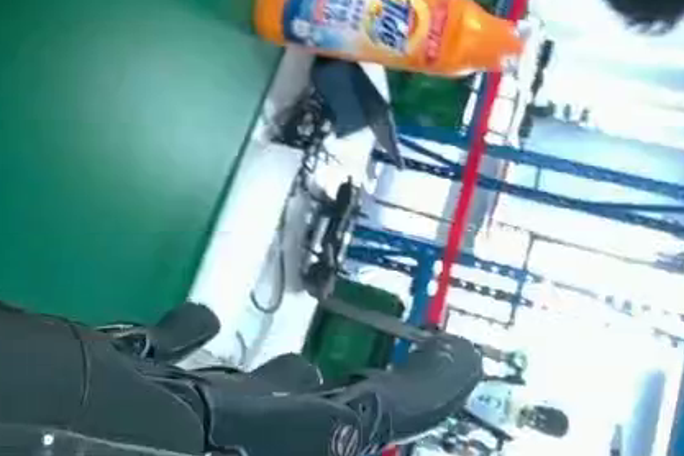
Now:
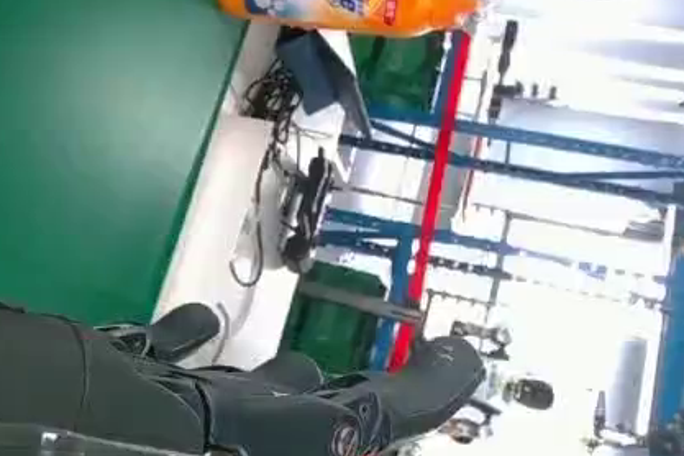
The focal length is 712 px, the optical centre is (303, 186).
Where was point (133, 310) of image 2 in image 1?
hidden
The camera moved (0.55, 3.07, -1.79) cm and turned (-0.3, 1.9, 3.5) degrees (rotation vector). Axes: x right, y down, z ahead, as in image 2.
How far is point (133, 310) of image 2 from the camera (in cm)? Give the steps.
In image 1: hidden, so can't triangulate
Estimated depth ≈ 72.9 cm
